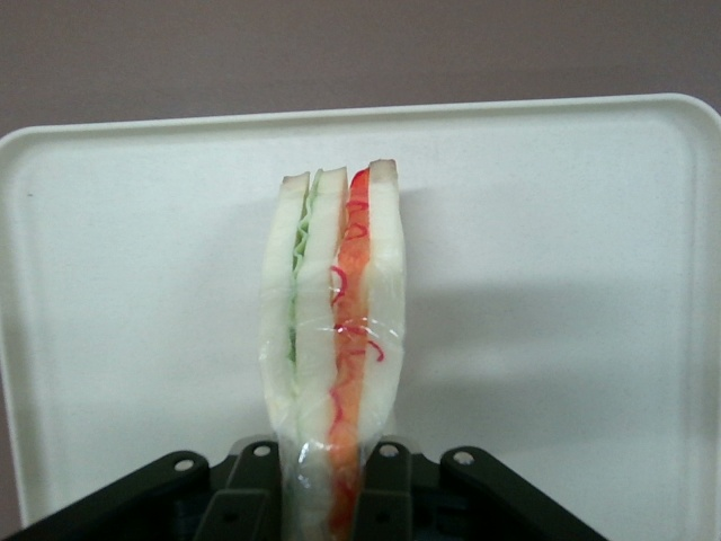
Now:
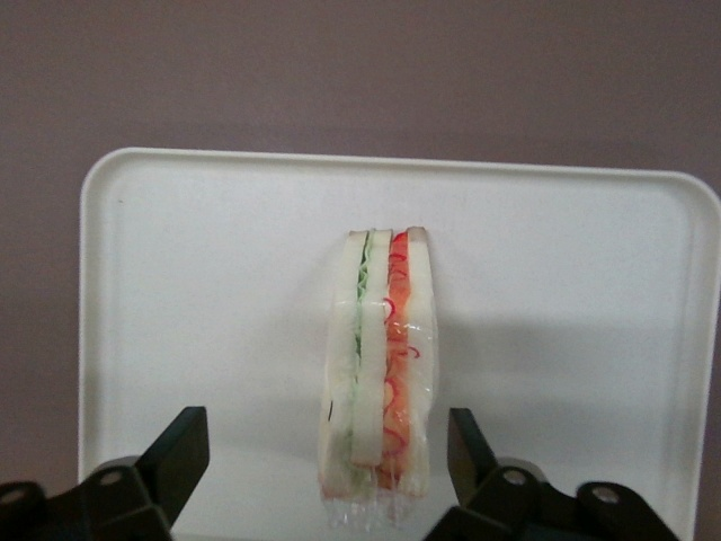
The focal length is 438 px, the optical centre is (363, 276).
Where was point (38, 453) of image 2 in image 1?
out of view
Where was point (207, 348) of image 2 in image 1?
[158, 356]
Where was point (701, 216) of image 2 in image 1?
[703, 143]
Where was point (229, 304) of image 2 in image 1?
[177, 303]
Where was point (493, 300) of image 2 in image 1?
[481, 263]
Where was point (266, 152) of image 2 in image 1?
[198, 119]
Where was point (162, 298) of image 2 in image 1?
[97, 304]
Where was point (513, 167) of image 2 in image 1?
[488, 107]
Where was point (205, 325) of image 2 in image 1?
[152, 329]
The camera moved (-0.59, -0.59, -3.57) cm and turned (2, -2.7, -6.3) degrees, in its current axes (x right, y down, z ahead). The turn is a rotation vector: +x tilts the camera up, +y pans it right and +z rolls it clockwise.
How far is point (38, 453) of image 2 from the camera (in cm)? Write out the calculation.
In image 1: out of view, so can't triangulate
Estimated depth ≈ 28.4 cm
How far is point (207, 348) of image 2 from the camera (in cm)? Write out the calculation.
In image 1: (158, 356)
Lens distortion: small
Without the rotation = (158, 356) rotated by (-2, 2.7, 6.3) degrees = (173, 348)
Disparity in x = 173 - 207 = -34 px
Pixels from centre = 173 - 363 = -190 px
Depth = (focal length × move right - pixels from centre × move ahead) / disparity = (438 × (-0.59) - (-190) × (-3.57)) / (-34) = (-258.42 - 678.3) / (-34) = -936.72 / (-34) = 27.6 cm
